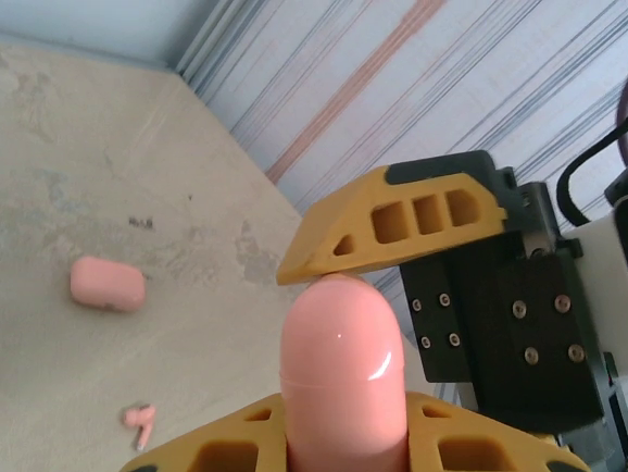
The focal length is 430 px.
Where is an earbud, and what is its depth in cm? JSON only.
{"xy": [136, 418], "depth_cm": 31.9}
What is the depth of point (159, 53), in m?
0.810
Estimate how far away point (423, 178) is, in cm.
11.8
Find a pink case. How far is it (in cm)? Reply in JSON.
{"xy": [341, 347], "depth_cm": 6.4}
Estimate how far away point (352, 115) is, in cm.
74.6
